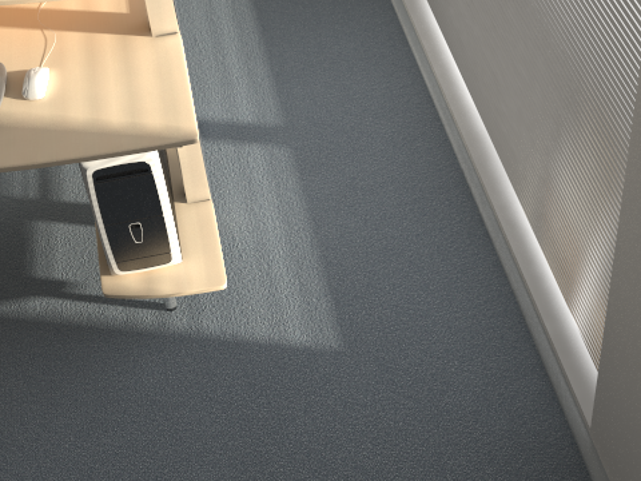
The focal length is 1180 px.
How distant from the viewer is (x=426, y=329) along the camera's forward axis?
3.18 metres

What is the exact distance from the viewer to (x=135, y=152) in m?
2.67

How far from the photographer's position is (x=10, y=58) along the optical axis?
2.93 m

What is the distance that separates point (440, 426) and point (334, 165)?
3.28 ft

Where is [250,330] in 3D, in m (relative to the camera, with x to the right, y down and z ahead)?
(-0.19, 0.24, 3.22)

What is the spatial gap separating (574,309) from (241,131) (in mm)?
1291

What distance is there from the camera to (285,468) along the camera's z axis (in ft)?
9.58

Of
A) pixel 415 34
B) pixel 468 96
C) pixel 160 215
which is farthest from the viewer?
pixel 415 34

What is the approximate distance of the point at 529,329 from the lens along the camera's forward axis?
3.15 meters

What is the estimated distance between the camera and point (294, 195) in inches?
140

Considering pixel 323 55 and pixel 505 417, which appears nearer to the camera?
pixel 505 417

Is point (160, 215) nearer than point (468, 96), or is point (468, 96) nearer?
point (160, 215)

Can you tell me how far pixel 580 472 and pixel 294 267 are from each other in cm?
97

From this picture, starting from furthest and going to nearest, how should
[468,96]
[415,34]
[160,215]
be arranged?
[415,34], [468,96], [160,215]

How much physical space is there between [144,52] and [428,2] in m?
1.42

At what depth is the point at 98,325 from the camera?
129 inches

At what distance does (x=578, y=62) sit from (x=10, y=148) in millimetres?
1298

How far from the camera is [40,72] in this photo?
2.83m

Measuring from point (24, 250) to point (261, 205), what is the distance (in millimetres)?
714

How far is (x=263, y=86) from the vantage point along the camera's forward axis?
394cm

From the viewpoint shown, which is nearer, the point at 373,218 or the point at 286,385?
the point at 286,385

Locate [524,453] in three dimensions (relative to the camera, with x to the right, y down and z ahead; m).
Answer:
(0.49, 0.51, 2.90)

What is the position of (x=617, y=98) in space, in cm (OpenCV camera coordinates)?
(60, -29, 240)
